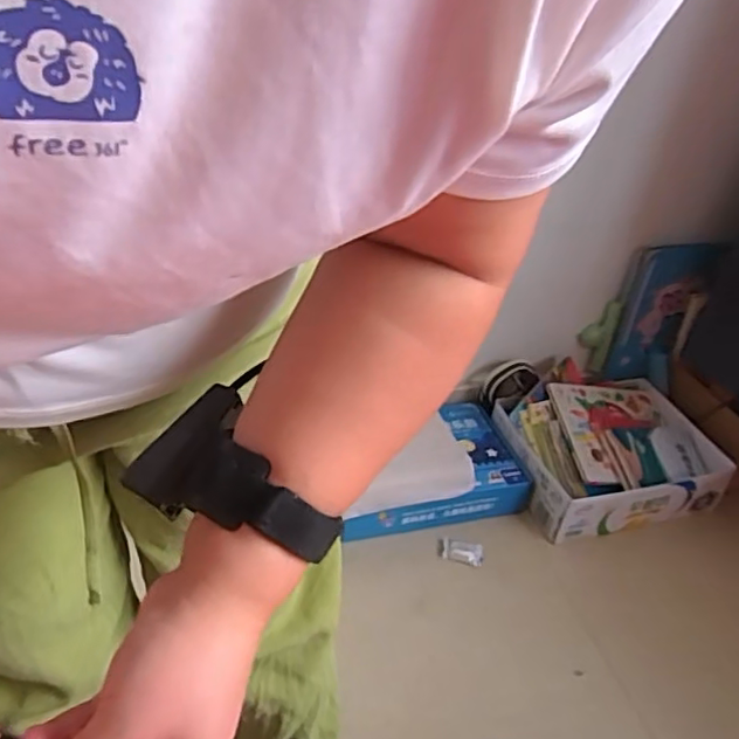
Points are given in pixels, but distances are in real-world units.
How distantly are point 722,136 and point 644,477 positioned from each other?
585 mm

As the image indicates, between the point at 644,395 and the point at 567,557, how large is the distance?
0.41 meters

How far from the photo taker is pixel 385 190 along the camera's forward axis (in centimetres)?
22.0

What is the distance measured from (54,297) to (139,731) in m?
0.17

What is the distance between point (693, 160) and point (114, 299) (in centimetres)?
122.2

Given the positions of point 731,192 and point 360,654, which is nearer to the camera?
point 360,654

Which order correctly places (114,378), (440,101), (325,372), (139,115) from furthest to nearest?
1. (114,378)
2. (325,372)
3. (440,101)
4. (139,115)

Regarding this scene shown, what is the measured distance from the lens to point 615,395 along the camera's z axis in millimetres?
1412

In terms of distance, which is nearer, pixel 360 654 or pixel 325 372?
pixel 325 372

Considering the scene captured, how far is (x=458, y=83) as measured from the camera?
0.19 metres

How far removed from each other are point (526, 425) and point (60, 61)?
1.22 metres

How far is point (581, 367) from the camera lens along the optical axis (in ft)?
4.77

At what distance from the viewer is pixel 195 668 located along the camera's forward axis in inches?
11.41

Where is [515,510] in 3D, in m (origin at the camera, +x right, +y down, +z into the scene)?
(0.256, 0.248, 1.252)

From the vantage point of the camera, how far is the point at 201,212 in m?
0.20

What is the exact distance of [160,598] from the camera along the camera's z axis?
1.002ft

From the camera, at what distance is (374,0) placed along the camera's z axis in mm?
163

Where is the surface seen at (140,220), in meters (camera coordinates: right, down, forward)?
(-0.063, -0.041, 0.195)

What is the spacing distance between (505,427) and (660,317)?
1.432ft

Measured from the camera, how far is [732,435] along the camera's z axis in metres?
1.32

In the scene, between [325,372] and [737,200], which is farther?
[737,200]

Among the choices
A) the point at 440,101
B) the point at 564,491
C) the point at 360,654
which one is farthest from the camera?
the point at 564,491

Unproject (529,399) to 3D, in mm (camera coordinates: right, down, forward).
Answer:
(299, 56, 1338)
